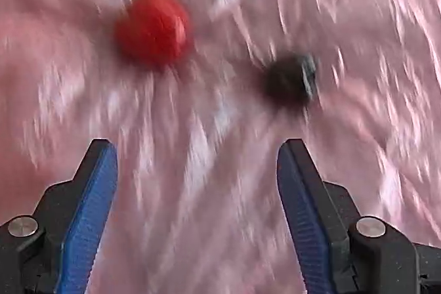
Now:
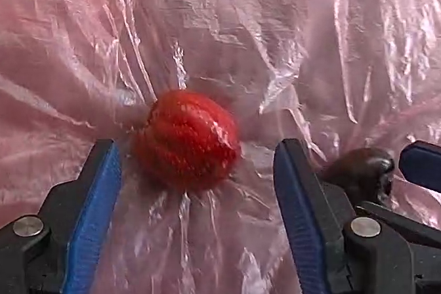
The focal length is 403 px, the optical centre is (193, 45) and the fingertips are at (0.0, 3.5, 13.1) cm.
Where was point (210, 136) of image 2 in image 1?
[173, 33]
